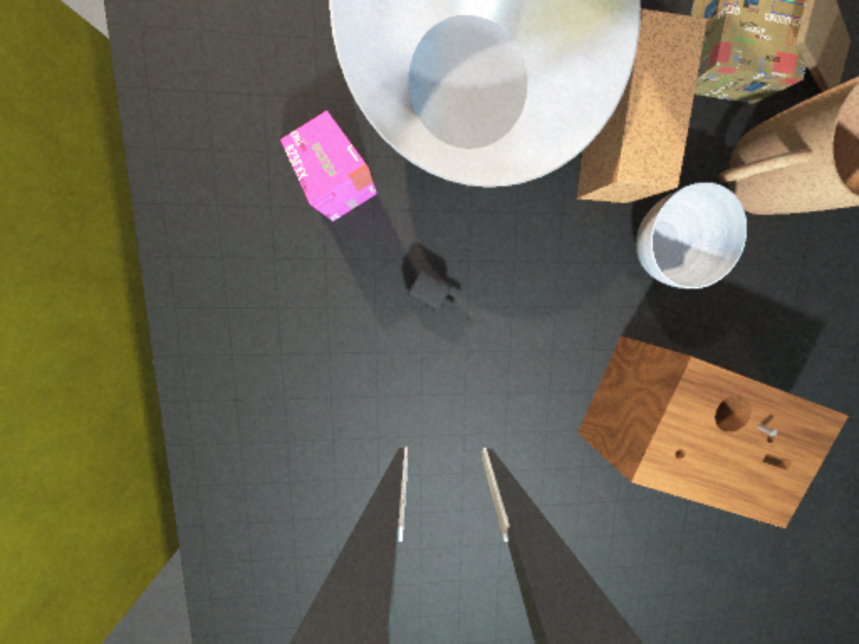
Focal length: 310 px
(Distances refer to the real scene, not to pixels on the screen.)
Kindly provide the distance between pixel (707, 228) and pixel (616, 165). 0.131 m
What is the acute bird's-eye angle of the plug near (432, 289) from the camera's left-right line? 30 degrees
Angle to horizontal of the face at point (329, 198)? 88 degrees
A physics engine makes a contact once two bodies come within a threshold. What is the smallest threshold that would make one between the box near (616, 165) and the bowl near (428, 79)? 0.017 m
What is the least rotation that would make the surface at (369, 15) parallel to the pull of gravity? 36 degrees
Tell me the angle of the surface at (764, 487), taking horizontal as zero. 0 degrees
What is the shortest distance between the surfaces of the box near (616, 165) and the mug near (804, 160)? 0.058 m
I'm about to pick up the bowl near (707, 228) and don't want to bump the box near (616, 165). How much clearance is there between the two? 0.008 m
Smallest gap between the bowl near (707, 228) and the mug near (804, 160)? 0.011 m
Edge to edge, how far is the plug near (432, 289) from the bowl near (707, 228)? 0.161 m
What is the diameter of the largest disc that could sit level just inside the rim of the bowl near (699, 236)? 0.085 m
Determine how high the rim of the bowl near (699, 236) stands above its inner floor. 0.041 m
